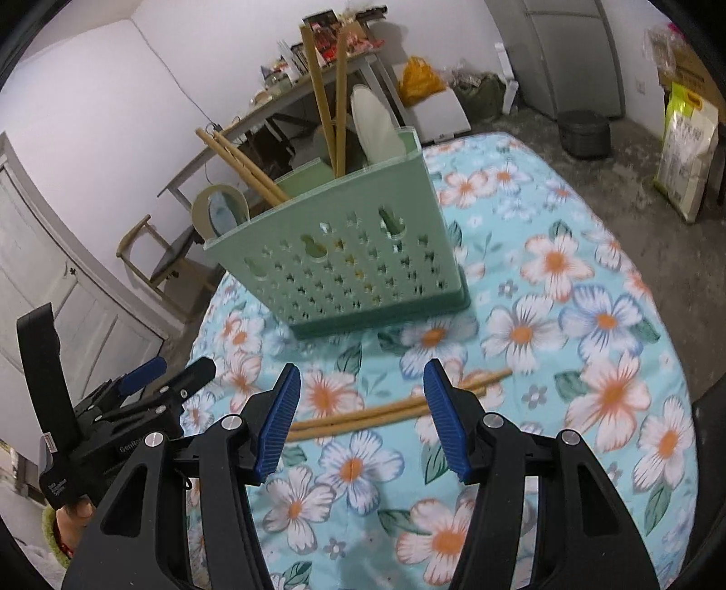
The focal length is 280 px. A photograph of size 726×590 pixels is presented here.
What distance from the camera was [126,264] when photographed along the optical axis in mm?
1186

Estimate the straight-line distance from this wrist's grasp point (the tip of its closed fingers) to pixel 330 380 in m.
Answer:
0.109

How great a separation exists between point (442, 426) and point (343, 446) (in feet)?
0.435

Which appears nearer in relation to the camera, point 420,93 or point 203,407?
point 203,407

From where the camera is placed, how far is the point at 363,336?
250 millimetres

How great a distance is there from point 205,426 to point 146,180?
200.7cm

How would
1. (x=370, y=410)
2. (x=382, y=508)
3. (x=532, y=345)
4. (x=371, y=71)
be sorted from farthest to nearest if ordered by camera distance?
(x=371, y=71)
(x=370, y=410)
(x=532, y=345)
(x=382, y=508)

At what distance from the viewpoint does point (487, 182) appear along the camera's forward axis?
28.6cm

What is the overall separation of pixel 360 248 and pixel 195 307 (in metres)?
1.855

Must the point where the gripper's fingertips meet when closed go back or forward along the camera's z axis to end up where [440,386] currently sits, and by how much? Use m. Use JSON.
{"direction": "back", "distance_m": 0.032}

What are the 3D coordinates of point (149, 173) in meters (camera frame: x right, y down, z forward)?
(-1.503, -0.909, 1.423)

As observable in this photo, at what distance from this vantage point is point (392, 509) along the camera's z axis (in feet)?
0.489

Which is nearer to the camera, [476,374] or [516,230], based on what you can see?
[476,374]

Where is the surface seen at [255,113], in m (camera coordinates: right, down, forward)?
(-0.382, -0.686, 0.805)

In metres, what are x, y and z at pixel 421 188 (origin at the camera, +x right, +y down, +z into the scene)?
(0.036, -0.064, 0.148)

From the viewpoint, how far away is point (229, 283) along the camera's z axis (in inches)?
17.19

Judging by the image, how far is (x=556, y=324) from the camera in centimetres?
16.9

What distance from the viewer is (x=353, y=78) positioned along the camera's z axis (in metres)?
1.348

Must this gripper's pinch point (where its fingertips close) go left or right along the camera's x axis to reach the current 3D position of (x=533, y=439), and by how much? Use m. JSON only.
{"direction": "right", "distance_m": 0.053}

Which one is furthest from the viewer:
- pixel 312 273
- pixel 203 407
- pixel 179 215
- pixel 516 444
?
pixel 179 215

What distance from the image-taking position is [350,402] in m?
0.215

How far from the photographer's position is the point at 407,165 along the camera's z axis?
0.450 feet

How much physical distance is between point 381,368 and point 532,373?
119 mm

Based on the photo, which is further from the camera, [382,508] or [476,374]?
[476,374]

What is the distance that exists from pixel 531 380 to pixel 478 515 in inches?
5.89

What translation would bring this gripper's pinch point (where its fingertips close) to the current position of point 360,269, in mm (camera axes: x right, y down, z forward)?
(-1, -59, 80)

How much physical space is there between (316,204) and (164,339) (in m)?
2.074
